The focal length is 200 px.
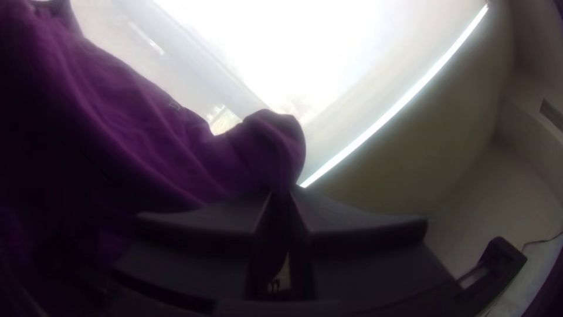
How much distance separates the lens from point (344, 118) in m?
0.49

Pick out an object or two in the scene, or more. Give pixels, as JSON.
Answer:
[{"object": "dark cloth", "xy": [194, 152]}]

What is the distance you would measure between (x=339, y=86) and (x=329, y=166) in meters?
0.23

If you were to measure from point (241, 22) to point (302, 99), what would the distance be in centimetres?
21.2

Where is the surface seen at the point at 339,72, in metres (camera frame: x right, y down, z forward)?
(0.130, -0.140, 0.426)

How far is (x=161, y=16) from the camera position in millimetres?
284

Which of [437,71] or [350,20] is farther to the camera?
[437,71]

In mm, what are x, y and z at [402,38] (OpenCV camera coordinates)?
(308, -246, 405)

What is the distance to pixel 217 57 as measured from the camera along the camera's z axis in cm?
35.8

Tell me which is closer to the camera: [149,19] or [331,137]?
[149,19]

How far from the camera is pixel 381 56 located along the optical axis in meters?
0.42

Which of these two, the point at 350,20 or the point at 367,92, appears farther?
the point at 367,92

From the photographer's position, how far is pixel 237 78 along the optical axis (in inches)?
15.32

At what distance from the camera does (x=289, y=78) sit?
41.2 centimetres

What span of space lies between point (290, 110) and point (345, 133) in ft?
0.56

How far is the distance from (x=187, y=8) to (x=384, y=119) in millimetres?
555

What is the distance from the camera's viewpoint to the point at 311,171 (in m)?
0.56

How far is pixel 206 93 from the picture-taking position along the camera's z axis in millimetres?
389
